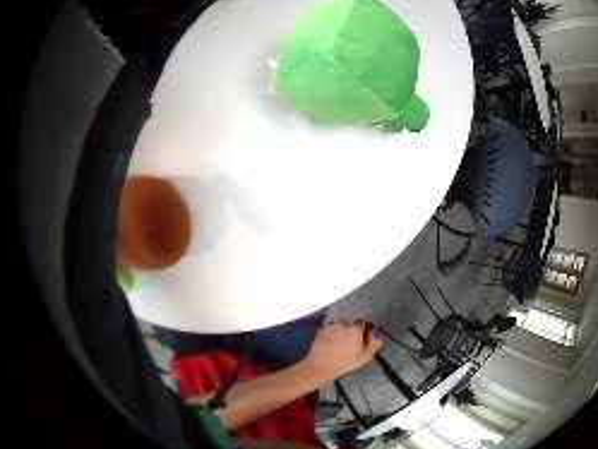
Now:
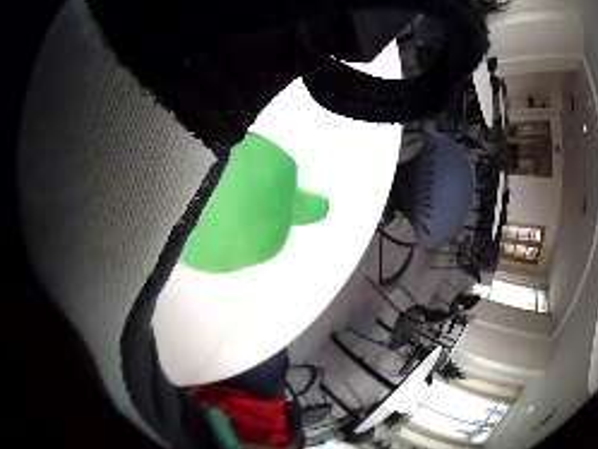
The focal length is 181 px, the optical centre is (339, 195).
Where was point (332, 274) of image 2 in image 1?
[413, 213]
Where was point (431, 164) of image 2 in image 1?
[492, 151]
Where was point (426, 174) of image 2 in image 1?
[488, 161]
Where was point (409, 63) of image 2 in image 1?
hidden
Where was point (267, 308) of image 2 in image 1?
[345, 231]
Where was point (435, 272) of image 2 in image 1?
[477, 288]
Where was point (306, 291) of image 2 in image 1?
[386, 223]
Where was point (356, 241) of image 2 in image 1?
[437, 184]
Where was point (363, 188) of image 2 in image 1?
[445, 134]
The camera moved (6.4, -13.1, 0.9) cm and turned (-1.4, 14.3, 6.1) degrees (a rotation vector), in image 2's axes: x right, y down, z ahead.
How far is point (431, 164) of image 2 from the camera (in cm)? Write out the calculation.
Match in image 1: (492, 151)
Lens distortion: too large to triangulate
Estimated depth ≈ 75.0 cm
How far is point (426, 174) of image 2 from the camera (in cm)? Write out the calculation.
Match in image 1: (488, 161)
Lens distortion: too large to triangulate
Estimated depth ≈ 77.0 cm
